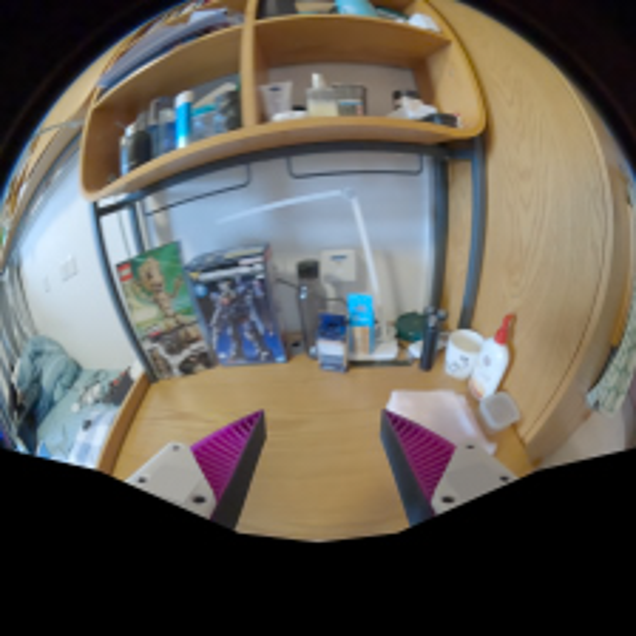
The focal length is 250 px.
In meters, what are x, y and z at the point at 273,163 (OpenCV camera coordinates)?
(-0.117, -0.405, 0.556)

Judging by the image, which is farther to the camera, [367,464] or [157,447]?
[157,447]

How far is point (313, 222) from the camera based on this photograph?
0.644m

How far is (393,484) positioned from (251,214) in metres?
0.706

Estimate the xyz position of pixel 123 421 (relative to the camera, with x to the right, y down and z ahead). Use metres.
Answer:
(-0.514, 0.275, 0.449)

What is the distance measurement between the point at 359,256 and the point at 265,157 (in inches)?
15.04

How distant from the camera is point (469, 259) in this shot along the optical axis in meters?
0.487

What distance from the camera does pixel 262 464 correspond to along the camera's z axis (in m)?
0.402

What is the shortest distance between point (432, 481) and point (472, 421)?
0.430 metres

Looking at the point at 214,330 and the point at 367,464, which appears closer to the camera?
the point at 367,464

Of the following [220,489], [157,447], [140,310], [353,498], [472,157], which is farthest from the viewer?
[140,310]

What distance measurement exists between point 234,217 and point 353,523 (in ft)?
2.471

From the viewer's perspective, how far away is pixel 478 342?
1.660ft

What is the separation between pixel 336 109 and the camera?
0.299m

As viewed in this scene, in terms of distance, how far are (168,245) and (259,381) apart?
0.411 meters

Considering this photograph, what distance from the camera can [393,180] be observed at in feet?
1.923

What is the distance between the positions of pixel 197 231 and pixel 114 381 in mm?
812

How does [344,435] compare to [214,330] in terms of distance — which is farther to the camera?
[214,330]

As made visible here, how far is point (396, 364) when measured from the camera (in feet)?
1.980

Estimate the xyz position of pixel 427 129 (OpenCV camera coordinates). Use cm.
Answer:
(18.4, -31.9, 29.6)

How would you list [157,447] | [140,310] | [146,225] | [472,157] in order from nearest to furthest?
[472,157], [157,447], [140,310], [146,225]

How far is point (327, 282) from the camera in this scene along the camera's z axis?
0.678 m

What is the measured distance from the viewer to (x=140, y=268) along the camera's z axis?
1.624ft
